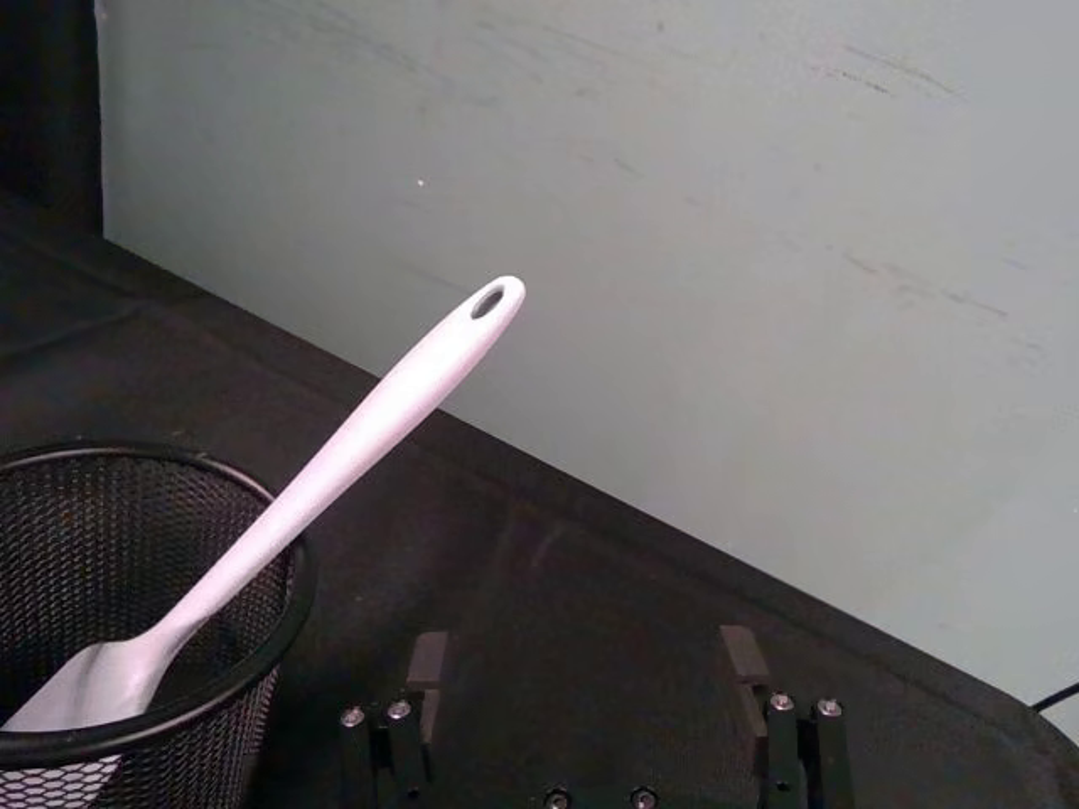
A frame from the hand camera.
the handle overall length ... 12.8 centimetres.
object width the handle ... 1.2 centimetres.
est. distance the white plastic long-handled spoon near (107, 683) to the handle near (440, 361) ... 11.3 centimetres.
